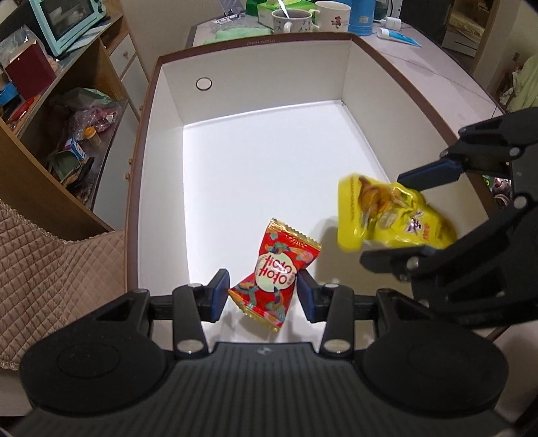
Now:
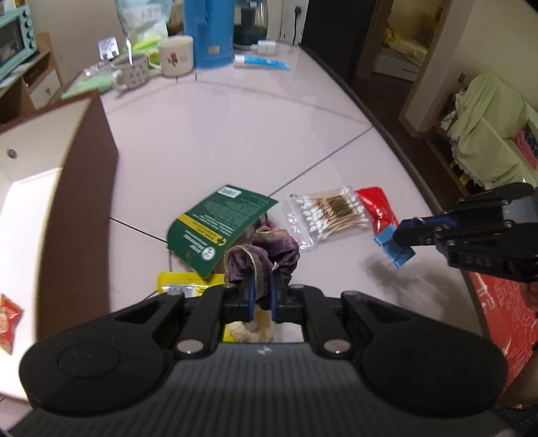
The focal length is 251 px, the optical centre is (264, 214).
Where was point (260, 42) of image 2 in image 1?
[388, 18]
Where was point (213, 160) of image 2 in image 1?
hidden
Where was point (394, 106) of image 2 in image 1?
hidden
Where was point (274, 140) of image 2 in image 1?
[454, 109]
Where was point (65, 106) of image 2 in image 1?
[313, 40]
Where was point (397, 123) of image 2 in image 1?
hidden
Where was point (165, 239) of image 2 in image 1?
hidden
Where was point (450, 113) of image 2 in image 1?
[508, 90]
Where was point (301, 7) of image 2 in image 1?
out of view
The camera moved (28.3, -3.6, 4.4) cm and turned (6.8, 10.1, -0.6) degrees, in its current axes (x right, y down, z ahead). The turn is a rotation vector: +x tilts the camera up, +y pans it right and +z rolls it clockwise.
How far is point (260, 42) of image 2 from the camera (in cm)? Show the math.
Same point in image 1: (388, 18)
Lens distortion: too large to triangulate
Estimated depth ≈ 57.0 cm
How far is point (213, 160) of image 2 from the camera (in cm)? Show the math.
Same point in image 1: hidden, so can't triangulate
Estimated depth ≈ 34.1 cm
